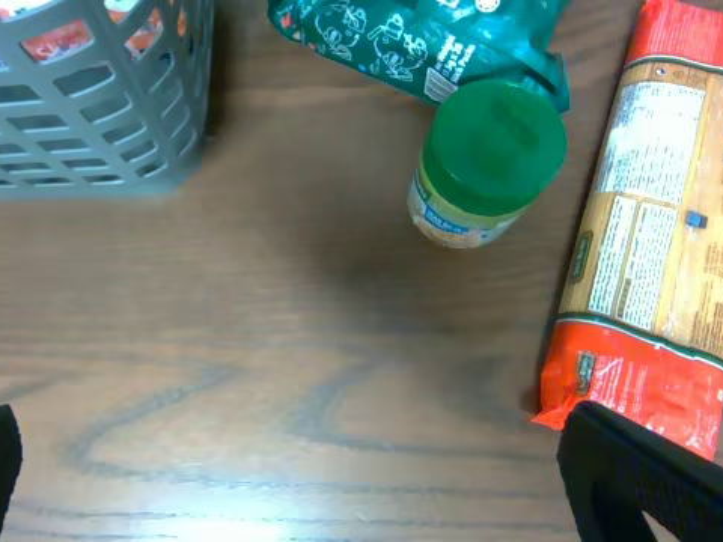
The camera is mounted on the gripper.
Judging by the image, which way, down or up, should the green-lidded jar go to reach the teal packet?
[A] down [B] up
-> B
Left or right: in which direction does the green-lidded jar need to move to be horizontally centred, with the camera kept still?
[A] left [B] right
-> A
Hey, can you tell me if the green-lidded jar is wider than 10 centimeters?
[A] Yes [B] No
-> B
